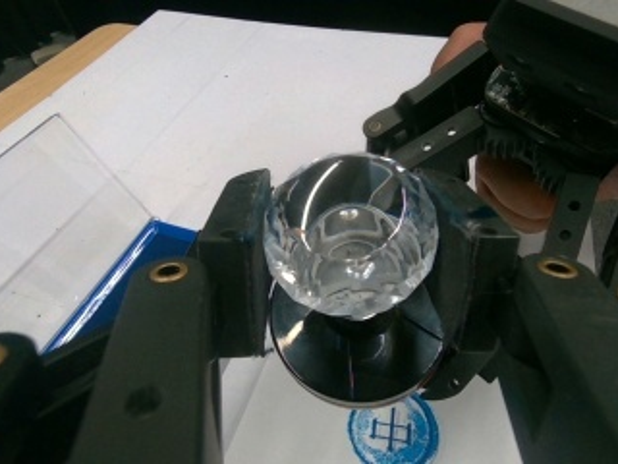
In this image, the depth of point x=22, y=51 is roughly 192.5 cm.
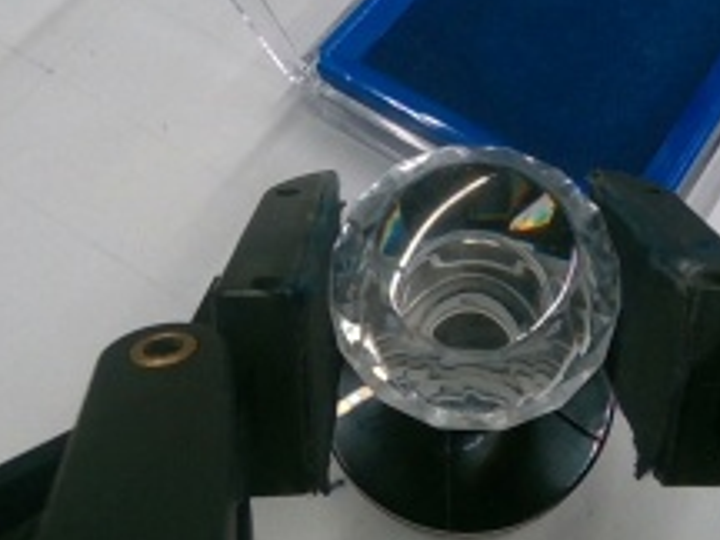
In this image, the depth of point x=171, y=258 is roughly 16.6 cm.
